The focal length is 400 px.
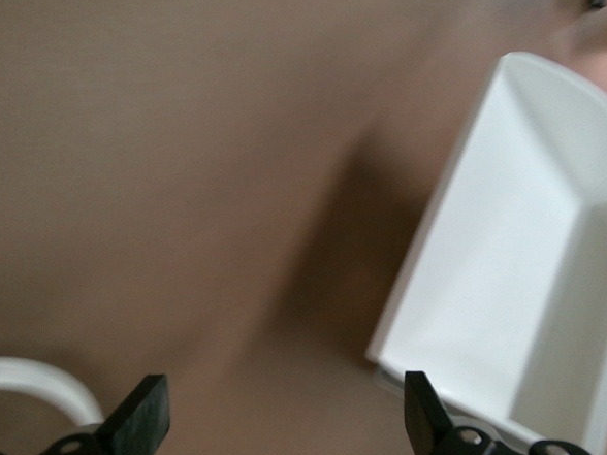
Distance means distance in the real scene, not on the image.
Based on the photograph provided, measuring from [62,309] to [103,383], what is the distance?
0.066 meters

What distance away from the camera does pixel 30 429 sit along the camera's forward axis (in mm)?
279

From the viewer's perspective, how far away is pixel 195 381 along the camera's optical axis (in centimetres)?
34.5

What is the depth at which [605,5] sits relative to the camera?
684mm

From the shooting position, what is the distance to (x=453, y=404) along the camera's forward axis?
0.327 m

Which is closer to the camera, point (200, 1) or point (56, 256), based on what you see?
point (56, 256)

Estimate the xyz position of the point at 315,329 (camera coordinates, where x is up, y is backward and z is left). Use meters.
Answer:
(-0.106, -0.416, -0.013)

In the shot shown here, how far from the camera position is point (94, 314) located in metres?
0.297

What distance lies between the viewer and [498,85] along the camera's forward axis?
0.317m

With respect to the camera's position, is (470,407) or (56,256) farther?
(470,407)

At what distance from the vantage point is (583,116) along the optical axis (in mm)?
340

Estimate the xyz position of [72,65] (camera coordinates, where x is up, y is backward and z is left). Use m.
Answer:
(0.112, -0.278, 0.159)

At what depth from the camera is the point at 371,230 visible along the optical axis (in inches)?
17.67

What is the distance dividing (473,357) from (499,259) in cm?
8.9

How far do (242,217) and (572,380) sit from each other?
0.320 m

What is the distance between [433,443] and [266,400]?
1.002 feet

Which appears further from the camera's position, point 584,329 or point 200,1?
point 584,329

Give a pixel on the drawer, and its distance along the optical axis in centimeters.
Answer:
[517,289], 36.5 centimeters
